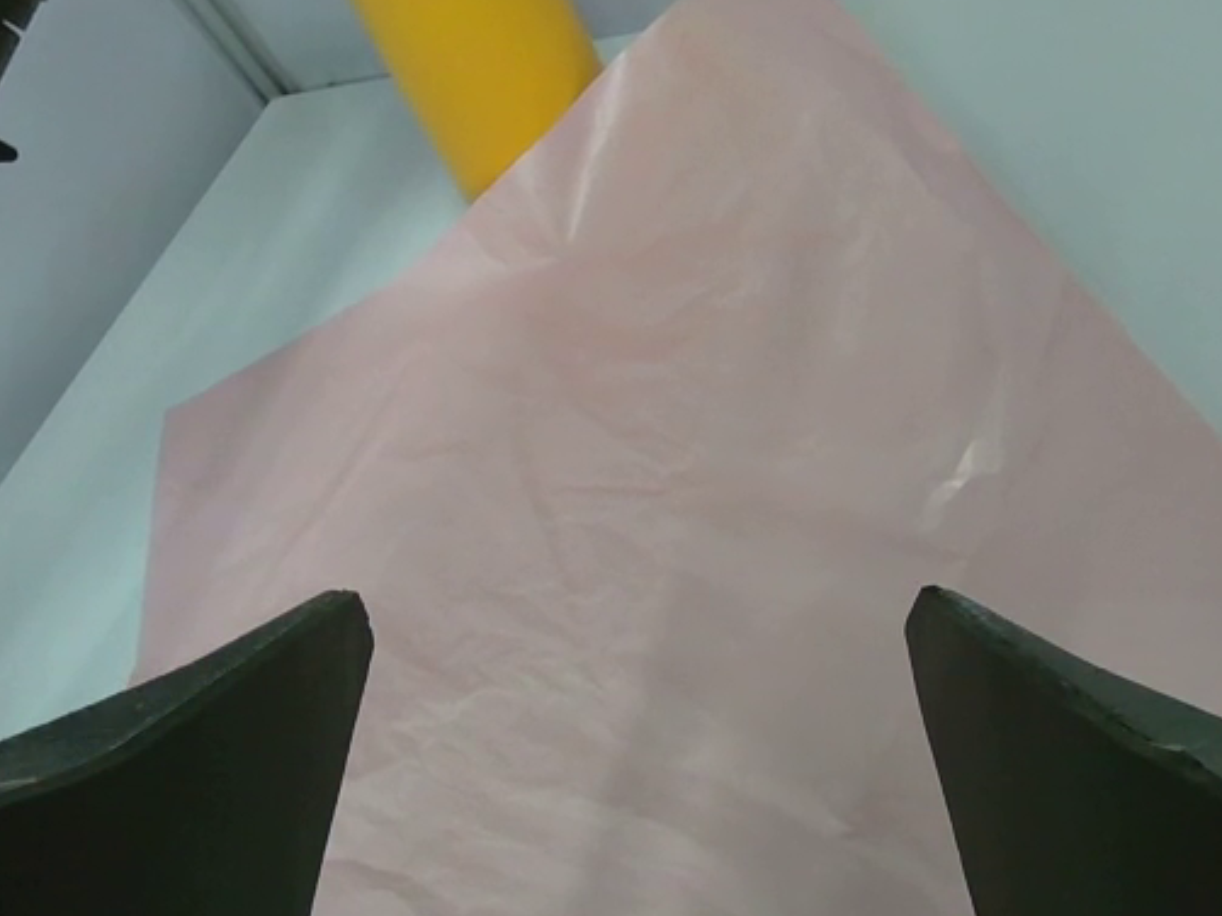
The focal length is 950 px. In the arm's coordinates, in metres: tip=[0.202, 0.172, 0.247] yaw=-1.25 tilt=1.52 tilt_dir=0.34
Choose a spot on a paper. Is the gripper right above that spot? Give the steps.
Paper: at (742, 377)
Spot straight below the gripper: (905, 909)
Offset right in the image: about -0.039 m
Offset up in the image: about 0.253 m
Image right, in the arm's axes = (cos(yaw), sin(yaw)) = (cos(-1.25), sin(-1.25)) = (0.315, -0.949)
Image up, in the arm's axes = (-sin(yaw), cos(yaw)) = (0.949, 0.315)
Move = offset right * image right + offset up * image up = -0.039 * (0.315, -0.949) + 0.253 * (0.949, 0.315) = (0.228, 0.117) m
New position = tip + move = (0.202, 0.172) + (0.228, 0.117) = (0.430, 0.289) m
Length of the move = sqrt(0.228^2 + 0.117^2) = 0.256 m
Lined up (within 0.02 m)? 0.256 >= 0.02, so no
